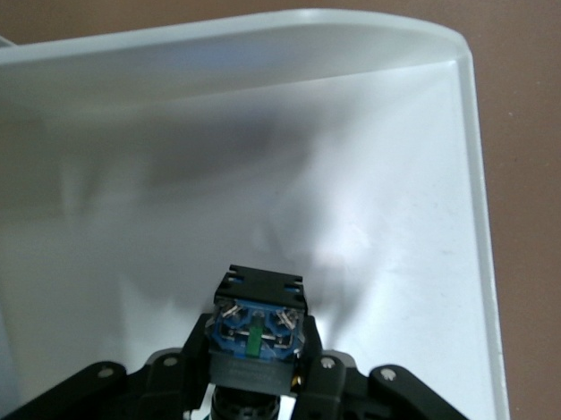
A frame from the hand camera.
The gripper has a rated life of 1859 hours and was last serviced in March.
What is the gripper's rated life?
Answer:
1859 hours
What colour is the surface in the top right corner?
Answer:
Brown
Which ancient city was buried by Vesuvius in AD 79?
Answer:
Pompeii
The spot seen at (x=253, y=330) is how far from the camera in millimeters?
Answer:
The depth of the spot seen at (x=253, y=330) is 124 millimetres.
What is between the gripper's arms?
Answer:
A small black and blue block with a green part is between them.
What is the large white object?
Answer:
Tray
